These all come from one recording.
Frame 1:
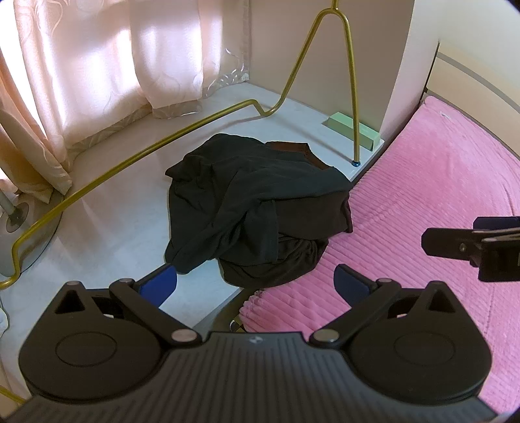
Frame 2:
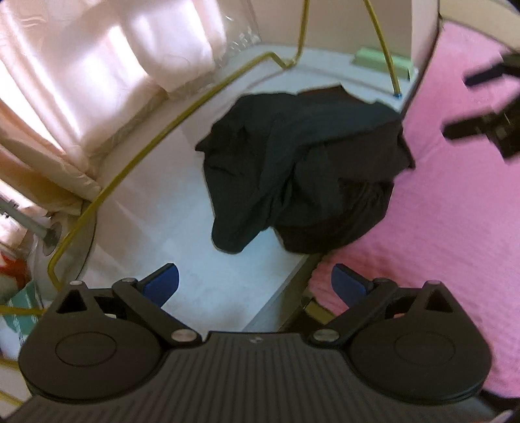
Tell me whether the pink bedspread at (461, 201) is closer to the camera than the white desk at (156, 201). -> yes
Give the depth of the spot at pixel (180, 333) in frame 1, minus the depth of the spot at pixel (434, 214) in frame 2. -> -32.4 cm
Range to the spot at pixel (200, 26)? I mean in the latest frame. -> 65.1 cm
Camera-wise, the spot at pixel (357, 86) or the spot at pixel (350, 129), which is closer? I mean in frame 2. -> the spot at pixel (350, 129)
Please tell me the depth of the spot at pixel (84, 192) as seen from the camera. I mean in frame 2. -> 52.7 cm
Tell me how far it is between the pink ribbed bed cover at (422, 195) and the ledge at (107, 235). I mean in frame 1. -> 98.3 cm
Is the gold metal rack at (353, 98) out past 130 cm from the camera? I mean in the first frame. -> no
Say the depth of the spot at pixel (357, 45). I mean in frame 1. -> 63.8 cm
